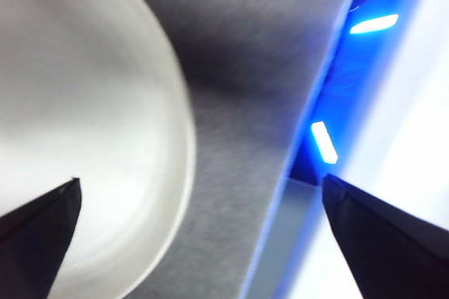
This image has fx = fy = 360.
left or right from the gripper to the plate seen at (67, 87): Left
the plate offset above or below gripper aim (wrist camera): Up by 0.023 m
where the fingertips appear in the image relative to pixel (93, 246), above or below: Above
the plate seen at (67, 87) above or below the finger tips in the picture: Above
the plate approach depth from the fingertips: 0.061 m
